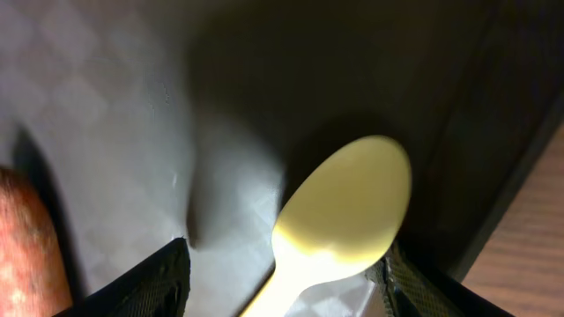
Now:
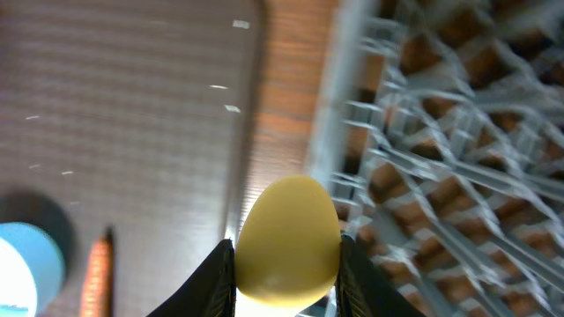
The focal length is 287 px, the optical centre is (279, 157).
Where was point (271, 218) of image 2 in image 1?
moved
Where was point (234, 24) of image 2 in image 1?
out of view
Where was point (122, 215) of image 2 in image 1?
[59, 94]
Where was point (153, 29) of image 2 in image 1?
out of view
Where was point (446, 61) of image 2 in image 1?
out of view
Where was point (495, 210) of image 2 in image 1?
out of view
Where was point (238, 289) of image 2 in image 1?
moved
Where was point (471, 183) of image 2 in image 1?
out of view
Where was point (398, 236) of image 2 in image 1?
out of view
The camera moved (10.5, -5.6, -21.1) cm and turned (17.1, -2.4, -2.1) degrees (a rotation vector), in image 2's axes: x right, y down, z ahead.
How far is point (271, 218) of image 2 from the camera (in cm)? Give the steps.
Same point in image 1: it moved, so can't triangulate
Depth: about 9.1 cm
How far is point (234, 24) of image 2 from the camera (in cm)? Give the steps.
Same point in image 1: out of view, so can't triangulate
Depth: about 25.4 cm
